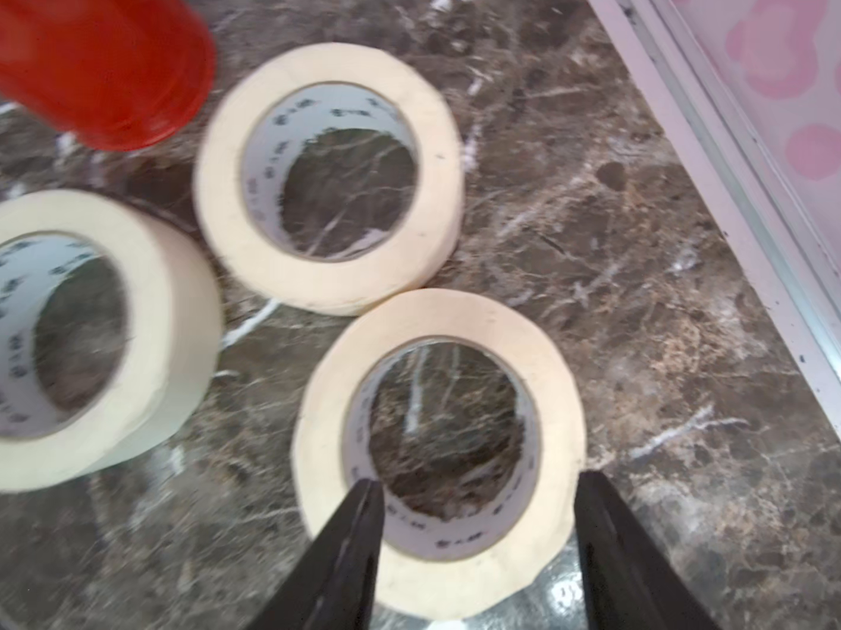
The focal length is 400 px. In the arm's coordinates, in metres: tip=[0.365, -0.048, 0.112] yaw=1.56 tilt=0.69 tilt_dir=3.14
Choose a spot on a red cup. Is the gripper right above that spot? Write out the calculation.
Red cup: at (44, 22)
Going straight down, the gripper lands at: (473, 437)
Gap right in the picture ≈ -0.161 m
Gap up in the picture ≈ 0.146 m
Picture right, in the arm's axes = (cos(yaw), sin(yaw)) = (cos(1.56), sin(1.56)) = (0.011, 1.000)
Picture up, in the arm's axes = (-sin(yaw), cos(yaw)) = (-1.000, 0.011)
Move = gap right * picture right + gap up * picture up = -0.161 * (0.011, 1.000) + 0.146 * (-1.000, 0.011) = (-0.148, -0.159) m
Goal = tip + move = (0.365, -0.048) + (-0.148, -0.159) = (0.217, -0.207) m
Distance to move = sqrt((-0.148)^2 + (-0.159)^2) = 0.217 m
Lined up (within 0.02 m)? 0.217 >= 0.02, so no
